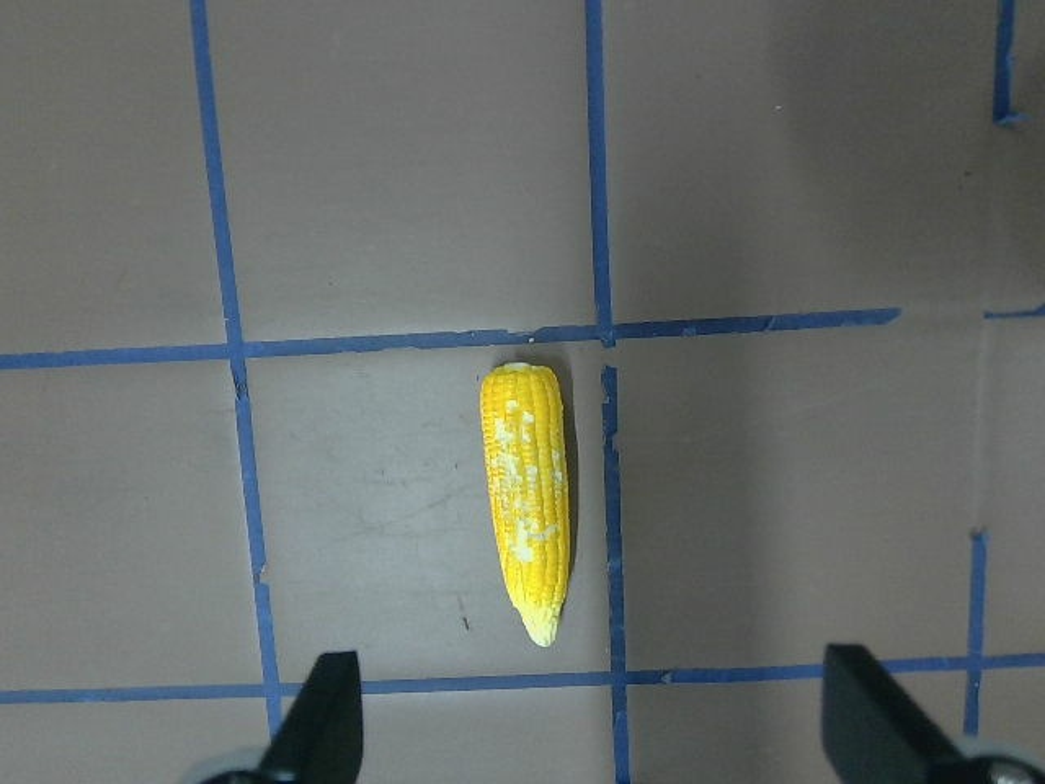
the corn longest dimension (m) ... 0.19
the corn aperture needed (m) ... 0.05
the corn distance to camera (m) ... 0.45
